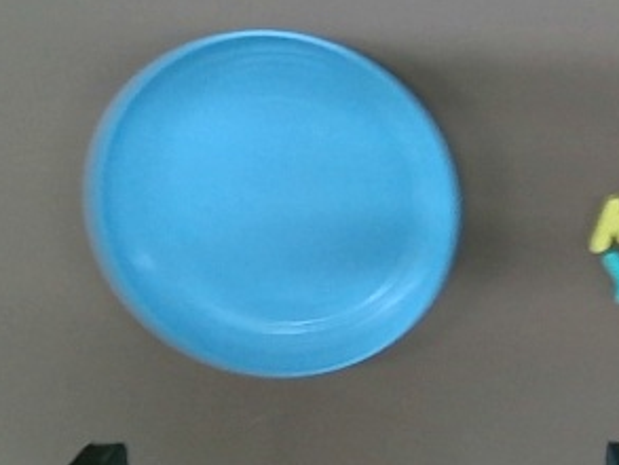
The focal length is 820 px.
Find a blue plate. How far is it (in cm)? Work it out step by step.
Pixel: (275, 201)
Edge pixels: (87, 203), (457, 203)
Size in the image = 457 − 87 = 370 px
Actual size ≈ 19.9 cm
Depth = focal length × actual size ÷ size in the image = 820 × 19.9 ÷ 370 = 44.1 cm
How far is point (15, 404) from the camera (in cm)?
50.6
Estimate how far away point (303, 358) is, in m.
0.470
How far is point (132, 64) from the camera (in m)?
0.446
